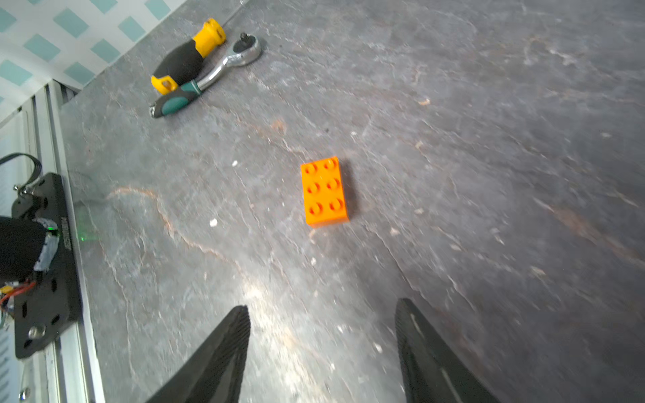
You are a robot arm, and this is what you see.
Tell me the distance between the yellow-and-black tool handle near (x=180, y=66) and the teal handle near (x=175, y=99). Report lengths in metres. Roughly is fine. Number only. 0.04
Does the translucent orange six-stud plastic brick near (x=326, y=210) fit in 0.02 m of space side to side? no
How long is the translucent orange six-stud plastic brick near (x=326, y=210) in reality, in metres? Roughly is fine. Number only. 0.05
